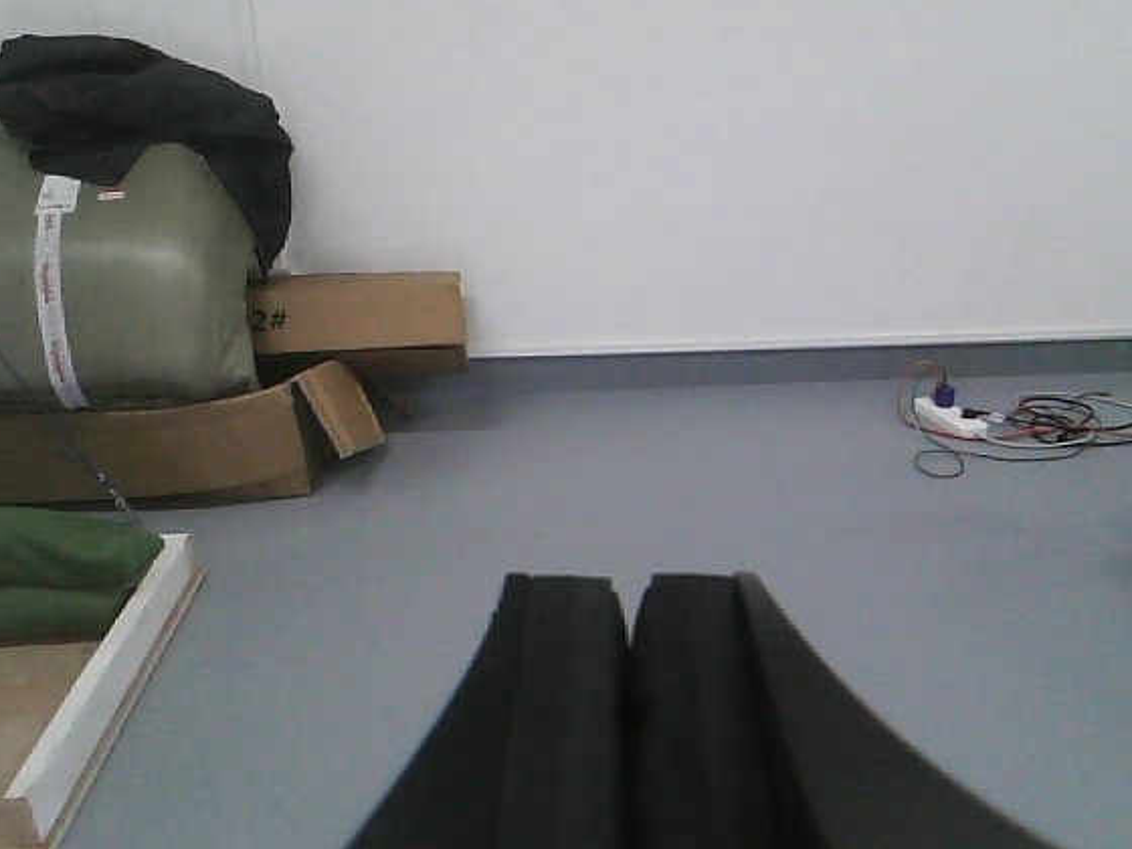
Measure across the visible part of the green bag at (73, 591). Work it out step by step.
Real size ≈ 19.5 cm
Endpoints: (73, 514), (73, 637)
Apparent size = 637 - 514 = 123 px
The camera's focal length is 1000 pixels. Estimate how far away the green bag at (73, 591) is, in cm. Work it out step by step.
Depth = focal length × real size / apparent size = 1000 × 19.5 / 123 = 158.5 cm
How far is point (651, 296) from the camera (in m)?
2.58
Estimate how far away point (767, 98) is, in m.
2.41
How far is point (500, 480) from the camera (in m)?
2.16
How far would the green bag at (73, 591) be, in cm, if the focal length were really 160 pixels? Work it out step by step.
Depth = focal length × real size / apparent size = 160 × 19.5 / 123 = 25.4 cm
